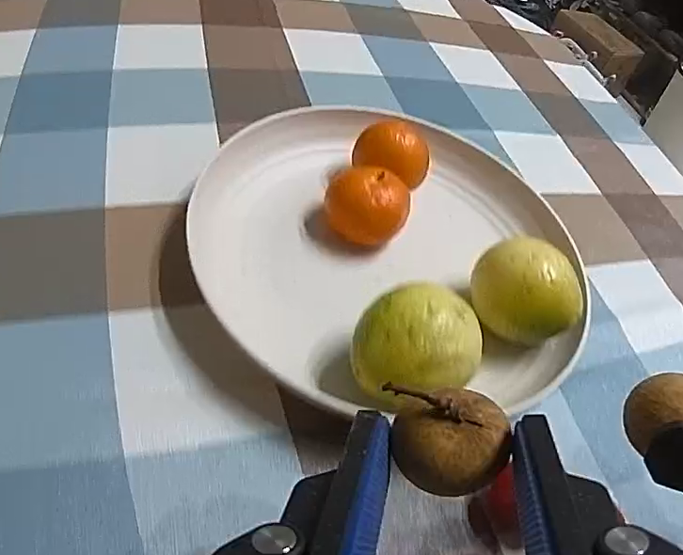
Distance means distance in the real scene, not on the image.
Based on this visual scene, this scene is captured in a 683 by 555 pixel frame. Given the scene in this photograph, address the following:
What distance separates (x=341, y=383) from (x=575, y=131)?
32.2cm

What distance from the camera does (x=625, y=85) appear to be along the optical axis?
147.0 cm

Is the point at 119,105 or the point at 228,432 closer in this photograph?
the point at 228,432

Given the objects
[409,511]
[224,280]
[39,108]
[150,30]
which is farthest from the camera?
[150,30]

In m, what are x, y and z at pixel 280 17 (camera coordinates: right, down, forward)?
(-0.056, -0.210, 0.438)

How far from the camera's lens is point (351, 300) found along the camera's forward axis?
10.39 inches

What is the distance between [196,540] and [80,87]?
27.4cm

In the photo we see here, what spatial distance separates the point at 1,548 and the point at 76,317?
101mm

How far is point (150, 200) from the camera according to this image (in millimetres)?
279

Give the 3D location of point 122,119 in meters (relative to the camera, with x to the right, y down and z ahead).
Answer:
(-0.131, -0.090, 0.314)

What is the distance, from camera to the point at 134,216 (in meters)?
0.270

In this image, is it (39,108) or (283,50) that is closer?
(39,108)

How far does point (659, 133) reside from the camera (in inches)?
47.87

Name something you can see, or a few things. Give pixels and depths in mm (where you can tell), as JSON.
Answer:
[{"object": "small red fruit", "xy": [502, 499]}, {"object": "cream plate", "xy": [242, 256], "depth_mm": 262}, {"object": "brown stemmed fruit", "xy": [451, 452], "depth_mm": 114}]

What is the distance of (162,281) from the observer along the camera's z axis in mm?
251

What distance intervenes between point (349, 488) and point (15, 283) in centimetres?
20.1

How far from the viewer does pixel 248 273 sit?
0.258m

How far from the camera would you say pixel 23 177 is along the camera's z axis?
26.8cm
